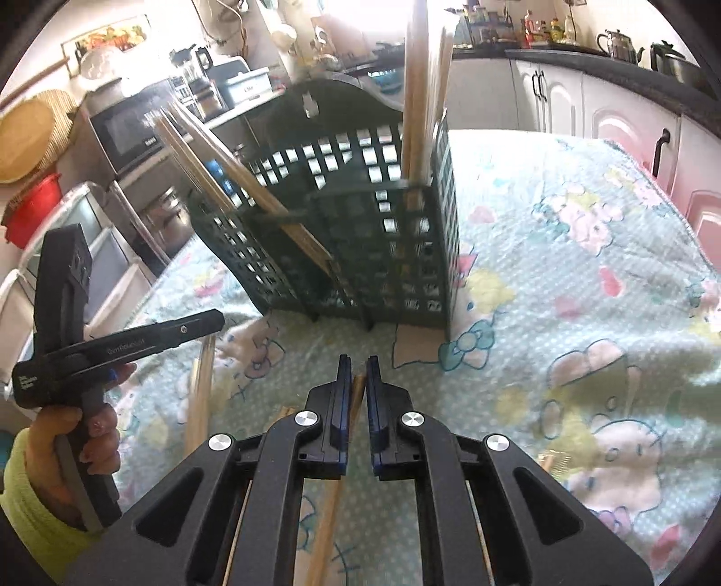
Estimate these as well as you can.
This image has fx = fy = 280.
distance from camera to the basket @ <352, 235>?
Around 13.9 cm.
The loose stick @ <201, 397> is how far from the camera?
Around 19.6 cm.
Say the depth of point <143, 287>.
Around 73.5 cm.
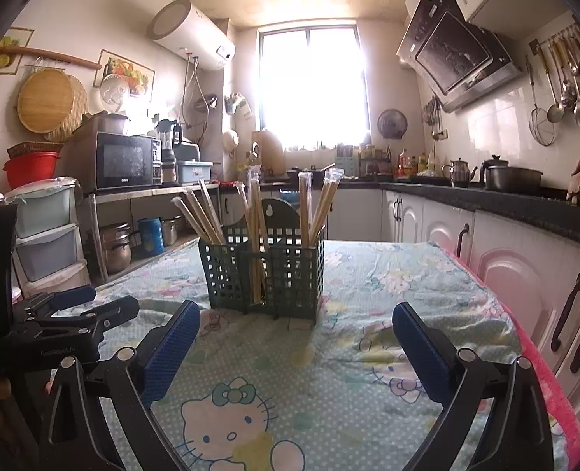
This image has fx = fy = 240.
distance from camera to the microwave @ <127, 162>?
Around 92.7 cm.
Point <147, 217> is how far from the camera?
Around 151.0 cm.
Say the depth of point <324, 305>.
Around 35.4 cm.
